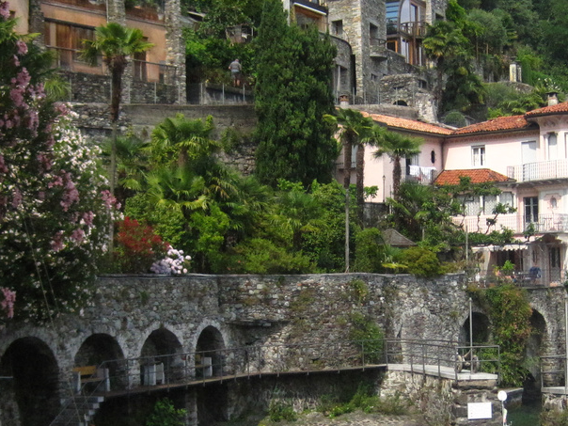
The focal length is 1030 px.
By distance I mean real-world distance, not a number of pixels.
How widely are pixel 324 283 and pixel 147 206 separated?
7932mm

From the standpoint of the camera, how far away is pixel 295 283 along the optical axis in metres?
43.4

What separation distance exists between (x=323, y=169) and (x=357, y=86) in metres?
17.5

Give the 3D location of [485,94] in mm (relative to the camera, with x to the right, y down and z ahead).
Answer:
(14269, -8369, 73183)

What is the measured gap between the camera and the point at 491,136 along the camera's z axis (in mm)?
57215

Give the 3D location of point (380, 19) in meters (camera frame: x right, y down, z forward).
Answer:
(6.56, -12.95, 70.84)

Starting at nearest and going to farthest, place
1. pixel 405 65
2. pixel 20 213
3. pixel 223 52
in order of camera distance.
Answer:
pixel 20 213, pixel 223 52, pixel 405 65

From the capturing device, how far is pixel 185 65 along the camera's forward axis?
5610 centimetres

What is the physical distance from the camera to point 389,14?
7241 cm

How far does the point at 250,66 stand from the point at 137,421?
25495mm

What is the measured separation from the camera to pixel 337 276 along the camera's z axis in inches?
1728

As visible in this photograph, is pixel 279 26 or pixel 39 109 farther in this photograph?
pixel 279 26

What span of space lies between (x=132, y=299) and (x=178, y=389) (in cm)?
418

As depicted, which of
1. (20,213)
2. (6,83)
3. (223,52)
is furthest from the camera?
(223,52)

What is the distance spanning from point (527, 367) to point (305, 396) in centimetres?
1226

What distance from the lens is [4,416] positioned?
3151 cm

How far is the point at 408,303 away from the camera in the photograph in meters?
45.5

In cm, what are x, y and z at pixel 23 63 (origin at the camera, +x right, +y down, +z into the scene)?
(-392, -223, 1647)

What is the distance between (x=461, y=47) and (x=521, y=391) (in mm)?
31365

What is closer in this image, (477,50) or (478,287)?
(478,287)

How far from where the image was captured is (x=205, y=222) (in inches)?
1674

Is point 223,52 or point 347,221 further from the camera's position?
point 223,52

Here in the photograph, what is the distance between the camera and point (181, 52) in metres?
55.6
